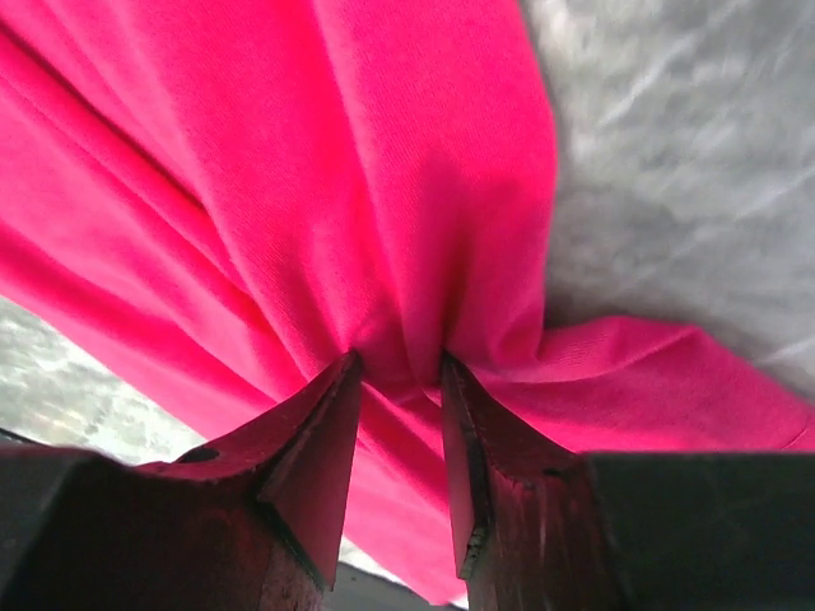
side-to-side offset of the red cloth @ (252, 190) from fingertips
Reply in plain English. Around 3.4 cm to the left.
What distance is the red cloth @ (252, 190) from the camera at? Reply in plain English. Maybe 12.0 cm.
